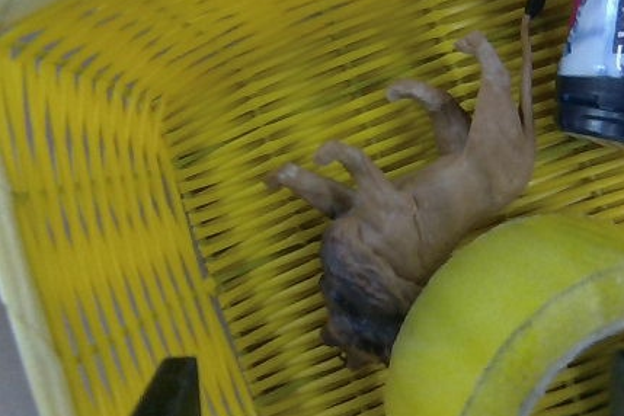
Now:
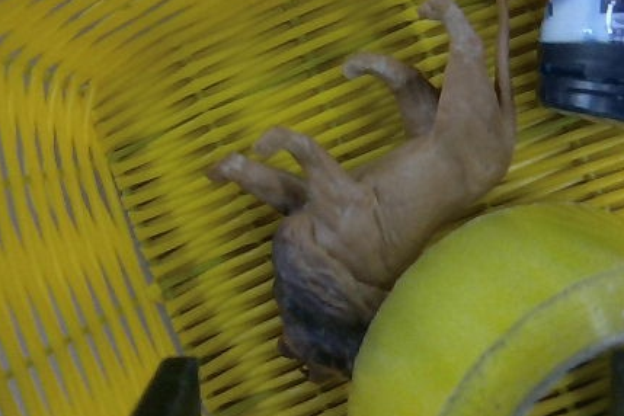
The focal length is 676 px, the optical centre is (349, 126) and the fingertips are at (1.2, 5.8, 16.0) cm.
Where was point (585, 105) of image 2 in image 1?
[597, 129]
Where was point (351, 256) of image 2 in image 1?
[393, 254]
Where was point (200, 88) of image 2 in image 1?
[257, 105]
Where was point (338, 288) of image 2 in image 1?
[380, 282]
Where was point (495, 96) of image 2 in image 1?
[519, 120]
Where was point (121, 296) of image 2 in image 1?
[182, 287]
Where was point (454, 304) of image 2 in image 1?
[485, 295]
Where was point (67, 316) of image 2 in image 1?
[139, 302]
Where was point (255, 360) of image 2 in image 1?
[296, 349]
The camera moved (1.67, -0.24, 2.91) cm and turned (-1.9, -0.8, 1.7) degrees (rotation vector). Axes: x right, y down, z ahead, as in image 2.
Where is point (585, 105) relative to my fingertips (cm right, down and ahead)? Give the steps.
In image 1: (597, 129)
Lens distortion: small
Without the rotation = (597, 129) rotated by (1.9, 0.8, -1.7) degrees = (608, 99)
Disparity in x = 608 − 585 = 23 px
Pixels from centre = 608 − 349 = 259 px
Depth = (focal length × move right − pixels from centre × move ahead) / disparity = (676 × 1.67 − 259 × 2.91) / 23 = (1128.92 − 753.69) / 23 = 375.23 / 23 = 16.3 cm
Right of the camera = (x − centre x) × depth / focal length = (585 − 349) × 16.3 / 676 = 5.7 cm
Down from the camera = (y − centre y) × depth / focal length = (105 − 126) × 16.3 / 676 = -0.5 cm
From the fingertips = (right, down, depth) − fingertips = (5.7, -0.5, 16.3) − (1.2, 5.8, 16.0) = (4.5, -6.3, 0.3) cm
If I closed now, would that point be between the fingertips? no
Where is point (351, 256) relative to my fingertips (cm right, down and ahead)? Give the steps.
In image 1: (393, 254)
Lens distortion: small
Without the rotation = (393, 254) rotated by (1.9, 0.8, -1.7) degrees = (406, 230)
Disparity in x = 406 − 351 = 55 px
Pixels from centre = 406 − 349 = 57 px
Depth = (focal length × move right − pixels from centre × move ahead) / disparity = (676 × 1.67 − 57 × 2.91) / 55 = (1128.92 − 165.87) / 55 = 963.05 / 55 = 17.5 cm
Right of the camera = (x − centre x) × depth / focal length = (351 − 349) × 17.5 / 676 = 0.1 cm
Down from the camera = (y − centre y) × depth / focal length = (256 − 126) × 17.5 / 676 = 3.4 cm
From the fingertips = (right, down, depth) − fingertips = (0.1, 3.4, 17.5) − (1.2, 5.8, 16.0) = (-1.1, -2.4, 1.5) cm
If I closed now, would that point be between the fingertips? no
